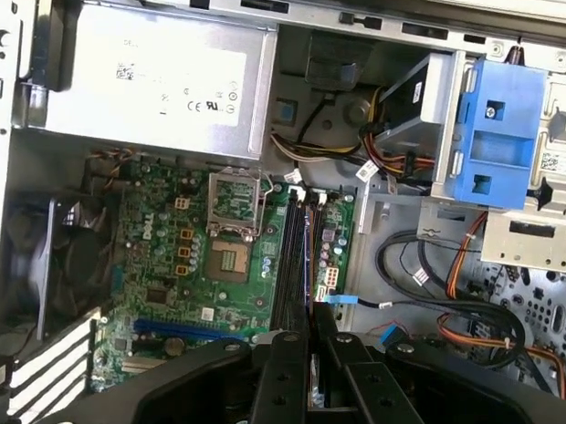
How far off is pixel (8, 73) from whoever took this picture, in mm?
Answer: 196
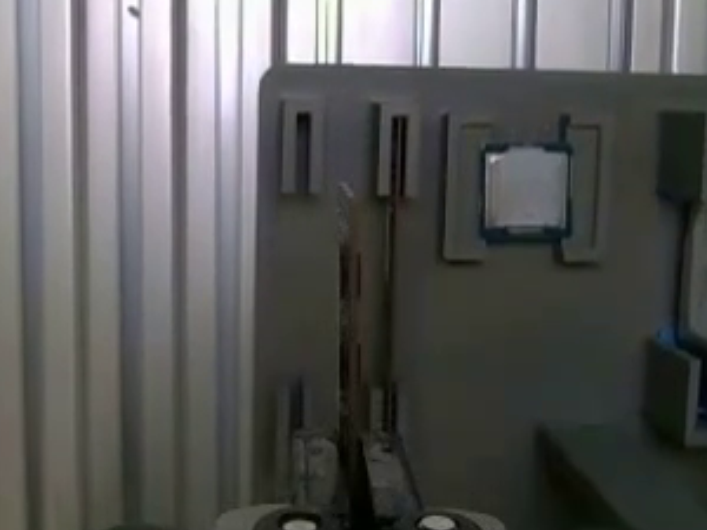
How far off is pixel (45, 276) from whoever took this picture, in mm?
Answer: 368
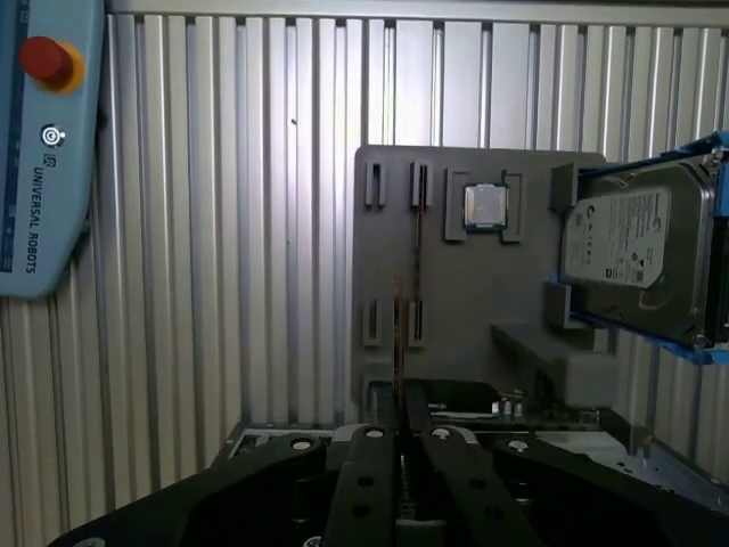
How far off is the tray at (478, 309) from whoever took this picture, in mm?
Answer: 372
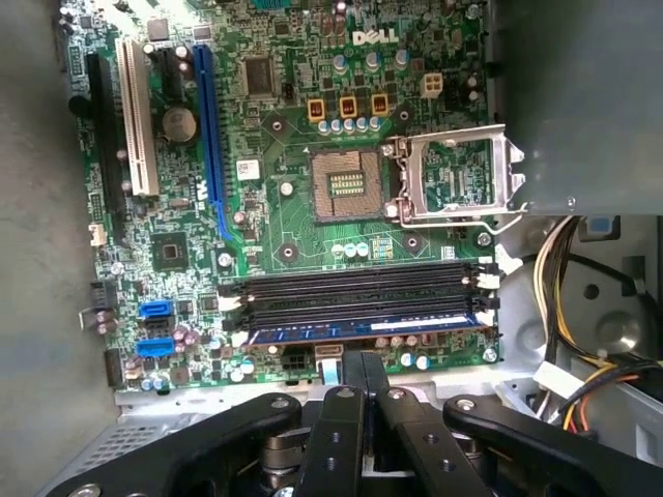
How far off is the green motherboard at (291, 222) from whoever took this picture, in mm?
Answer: 247
